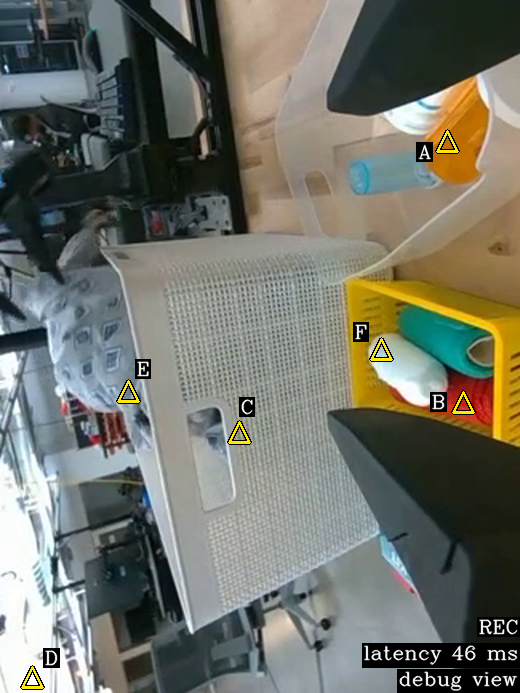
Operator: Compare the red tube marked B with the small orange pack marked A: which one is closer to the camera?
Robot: The small orange pack.
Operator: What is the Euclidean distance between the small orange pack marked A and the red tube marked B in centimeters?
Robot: ~15.9 cm.
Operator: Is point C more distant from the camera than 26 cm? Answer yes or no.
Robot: Yes.
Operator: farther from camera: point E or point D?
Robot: Point D.
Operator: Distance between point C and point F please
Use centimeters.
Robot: ~12.4 cm.
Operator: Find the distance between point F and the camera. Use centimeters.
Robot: ~36.6 cm.
